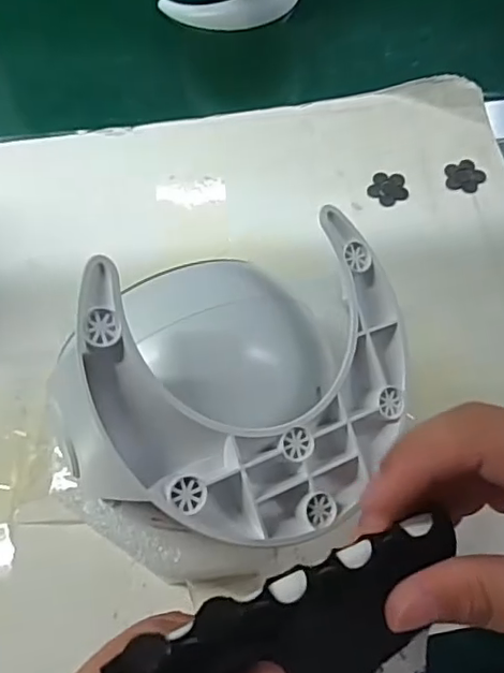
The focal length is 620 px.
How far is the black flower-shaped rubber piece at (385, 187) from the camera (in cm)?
40.7
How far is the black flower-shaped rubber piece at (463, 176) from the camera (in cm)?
41.0
